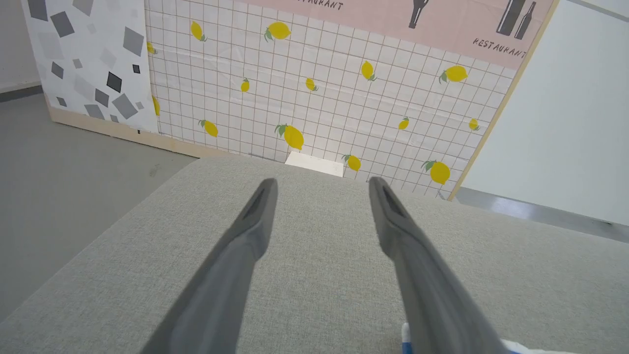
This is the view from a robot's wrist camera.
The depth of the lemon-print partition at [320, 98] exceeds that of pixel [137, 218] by 563 mm.
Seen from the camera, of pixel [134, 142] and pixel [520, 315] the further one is pixel [134, 142].
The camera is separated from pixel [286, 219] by 318 mm.
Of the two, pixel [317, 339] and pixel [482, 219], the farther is pixel [482, 219].
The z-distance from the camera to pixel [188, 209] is 317 mm.
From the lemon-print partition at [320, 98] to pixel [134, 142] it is 865 mm.
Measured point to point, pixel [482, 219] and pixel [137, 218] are 525 mm apart.
